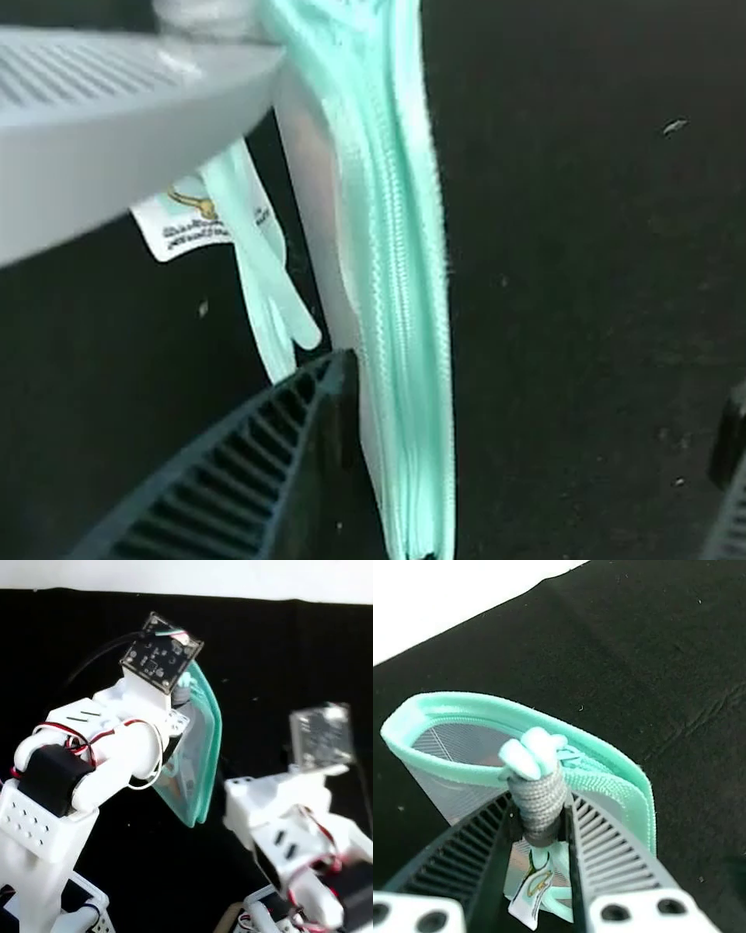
Measured from the camera, the pouch near (399, 276) is 0.151 metres away.
Measured from the camera, point (150, 436) is 0.357 metres away.
Measured from the camera, point (617, 22) is 0.405 metres away.
